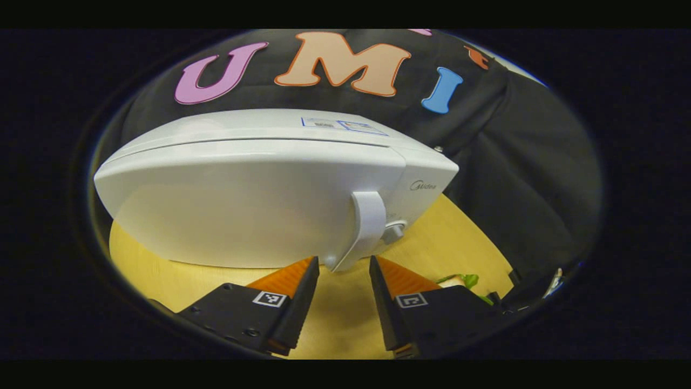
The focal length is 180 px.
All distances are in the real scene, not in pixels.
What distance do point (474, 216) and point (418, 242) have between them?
58.2cm

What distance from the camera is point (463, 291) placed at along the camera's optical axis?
0.205ft

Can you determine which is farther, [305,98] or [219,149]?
[305,98]

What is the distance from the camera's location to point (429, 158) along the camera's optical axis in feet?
0.486

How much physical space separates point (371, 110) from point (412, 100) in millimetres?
147

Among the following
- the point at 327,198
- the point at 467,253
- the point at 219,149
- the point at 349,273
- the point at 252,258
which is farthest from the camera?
the point at 467,253

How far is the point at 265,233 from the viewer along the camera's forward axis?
0.142m

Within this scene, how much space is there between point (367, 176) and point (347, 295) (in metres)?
0.195

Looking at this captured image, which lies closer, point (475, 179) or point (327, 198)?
point (327, 198)

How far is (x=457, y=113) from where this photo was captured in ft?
1.444

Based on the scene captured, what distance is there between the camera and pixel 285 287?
0.085 m

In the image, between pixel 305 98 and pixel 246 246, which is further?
pixel 305 98

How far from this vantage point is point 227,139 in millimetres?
93

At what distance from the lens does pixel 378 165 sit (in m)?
0.120

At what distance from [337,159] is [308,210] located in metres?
0.053

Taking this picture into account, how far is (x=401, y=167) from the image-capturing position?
12.8 centimetres

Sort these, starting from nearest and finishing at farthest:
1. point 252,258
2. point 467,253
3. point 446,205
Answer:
point 252,258 → point 467,253 → point 446,205

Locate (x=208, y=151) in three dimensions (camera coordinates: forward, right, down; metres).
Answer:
(0.076, -0.084, -0.031)

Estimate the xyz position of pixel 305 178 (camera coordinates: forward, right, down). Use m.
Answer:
(0.110, -0.027, -0.014)

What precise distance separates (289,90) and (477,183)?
83.6cm

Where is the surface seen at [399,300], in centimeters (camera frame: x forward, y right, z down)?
(6.7, 2.5, 5.6)

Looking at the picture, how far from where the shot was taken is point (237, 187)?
3.80 inches

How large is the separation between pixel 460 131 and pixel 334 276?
0.678m
